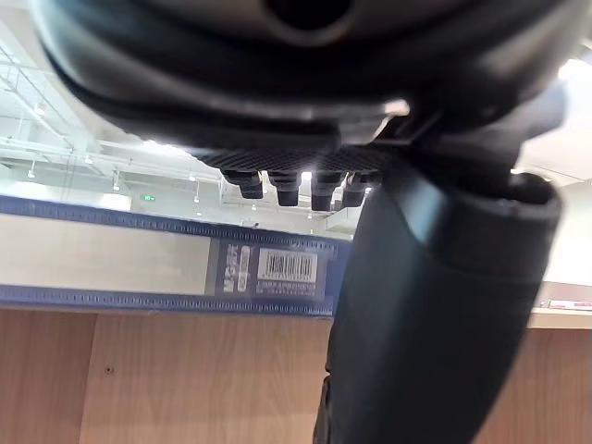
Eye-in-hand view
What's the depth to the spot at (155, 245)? 9.9 cm.
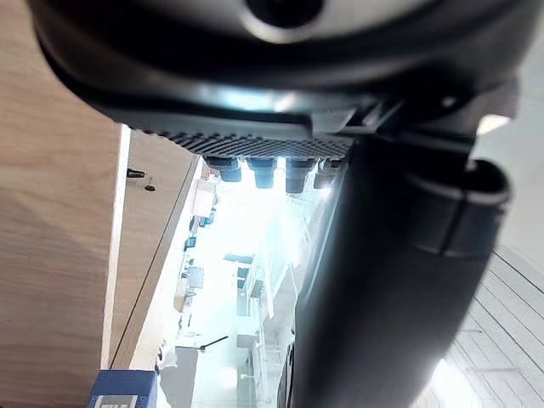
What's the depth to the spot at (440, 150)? 5.0 cm.
